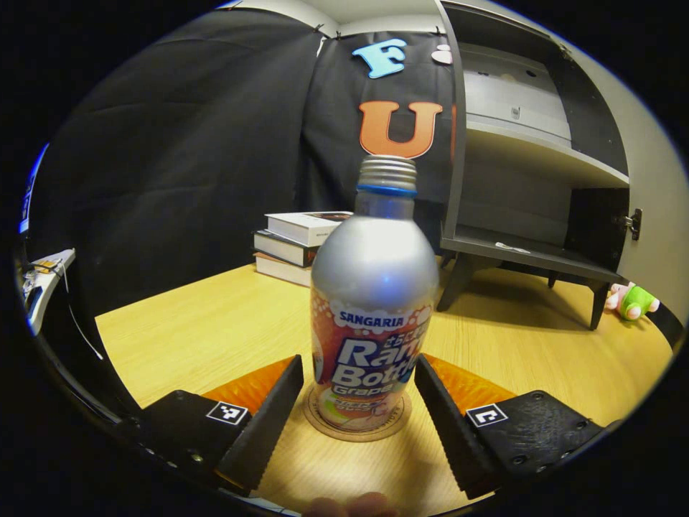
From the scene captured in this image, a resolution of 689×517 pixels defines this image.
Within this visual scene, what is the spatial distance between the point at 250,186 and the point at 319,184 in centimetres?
26.3

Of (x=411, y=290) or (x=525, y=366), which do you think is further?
(x=525, y=366)

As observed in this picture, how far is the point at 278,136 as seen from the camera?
709mm

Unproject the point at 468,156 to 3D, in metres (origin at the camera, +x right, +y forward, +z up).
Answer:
(0.256, 0.391, 0.248)

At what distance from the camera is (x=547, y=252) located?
297 millimetres

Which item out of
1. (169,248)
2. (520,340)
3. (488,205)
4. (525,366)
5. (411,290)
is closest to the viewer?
(411,290)

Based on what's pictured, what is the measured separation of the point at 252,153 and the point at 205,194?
0.740 ft

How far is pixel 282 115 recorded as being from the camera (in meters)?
0.681

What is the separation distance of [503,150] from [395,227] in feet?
1.209

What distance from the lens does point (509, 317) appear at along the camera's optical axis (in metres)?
0.308

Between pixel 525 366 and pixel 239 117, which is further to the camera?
pixel 239 117

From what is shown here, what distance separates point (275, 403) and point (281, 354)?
0.148 m

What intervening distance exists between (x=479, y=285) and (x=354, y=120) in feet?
2.486

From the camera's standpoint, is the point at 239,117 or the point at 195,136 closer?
the point at 195,136

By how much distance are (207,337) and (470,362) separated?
0.317 m

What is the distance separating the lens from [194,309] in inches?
11.22

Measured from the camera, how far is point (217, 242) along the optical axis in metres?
0.676

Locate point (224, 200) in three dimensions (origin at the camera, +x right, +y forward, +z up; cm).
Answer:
(-39.4, 65.3, 21.1)

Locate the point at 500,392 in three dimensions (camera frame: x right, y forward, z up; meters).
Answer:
(0.075, 0.075, -0.076)

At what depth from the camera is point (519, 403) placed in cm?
5.5

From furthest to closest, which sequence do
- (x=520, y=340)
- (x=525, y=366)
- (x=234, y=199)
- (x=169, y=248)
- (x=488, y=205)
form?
(x=234, y=199)
(x=169, y=248)
(x=488, y=205)
(x=520, y=340)
(x=525, y=366)

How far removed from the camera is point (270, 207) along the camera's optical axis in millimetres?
786

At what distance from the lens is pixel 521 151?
25.2cm
